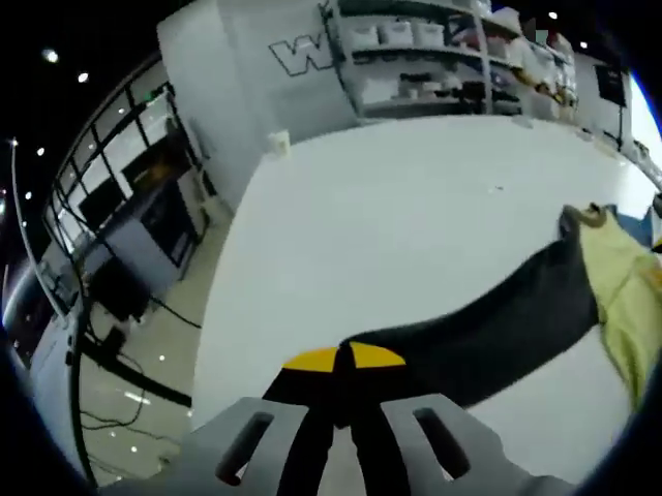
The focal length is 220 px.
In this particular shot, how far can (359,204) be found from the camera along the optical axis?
1.101 ft

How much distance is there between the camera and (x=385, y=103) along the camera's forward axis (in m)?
1.59

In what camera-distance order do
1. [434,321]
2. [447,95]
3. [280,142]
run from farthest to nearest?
1. [447,95]
2. [280,142]
3. [434,321]

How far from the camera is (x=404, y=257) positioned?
0.24m

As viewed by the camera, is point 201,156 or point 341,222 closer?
point 341,222

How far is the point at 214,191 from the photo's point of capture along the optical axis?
6.760ft

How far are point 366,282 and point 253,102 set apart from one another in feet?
7.32

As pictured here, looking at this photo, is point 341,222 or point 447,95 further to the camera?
point 447,95

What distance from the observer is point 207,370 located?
17.9cm

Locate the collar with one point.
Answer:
[585, 217]

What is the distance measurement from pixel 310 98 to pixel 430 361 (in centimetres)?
247.4

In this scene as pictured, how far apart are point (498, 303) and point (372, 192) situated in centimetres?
25.7

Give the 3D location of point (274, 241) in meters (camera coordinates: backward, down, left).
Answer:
(-0.314, -0.009, 0.090)

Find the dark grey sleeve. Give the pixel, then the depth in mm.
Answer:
(498, 330), 138 mm

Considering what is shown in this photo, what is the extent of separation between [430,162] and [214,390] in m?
0.51

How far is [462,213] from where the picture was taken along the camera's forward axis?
26.6cm

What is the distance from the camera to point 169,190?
1.42 metres

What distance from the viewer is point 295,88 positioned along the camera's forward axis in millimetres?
1833

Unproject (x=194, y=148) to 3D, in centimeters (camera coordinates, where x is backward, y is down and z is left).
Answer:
(-158.4, -92.6, 131.4)
